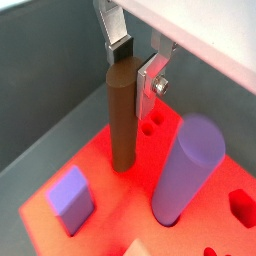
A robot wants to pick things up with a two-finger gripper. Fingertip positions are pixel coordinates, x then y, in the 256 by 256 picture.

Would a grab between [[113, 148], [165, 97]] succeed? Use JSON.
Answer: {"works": false, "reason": "misses"}

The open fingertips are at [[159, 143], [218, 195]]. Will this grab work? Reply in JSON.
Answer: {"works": true}

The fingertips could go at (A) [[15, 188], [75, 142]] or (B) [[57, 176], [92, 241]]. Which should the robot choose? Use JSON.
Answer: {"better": "B", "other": "misses"}

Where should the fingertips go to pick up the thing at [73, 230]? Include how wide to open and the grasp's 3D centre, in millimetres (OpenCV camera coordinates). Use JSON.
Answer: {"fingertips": [[55, 180], [96, 232]], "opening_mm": 63, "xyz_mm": [-52, 59, 159]}

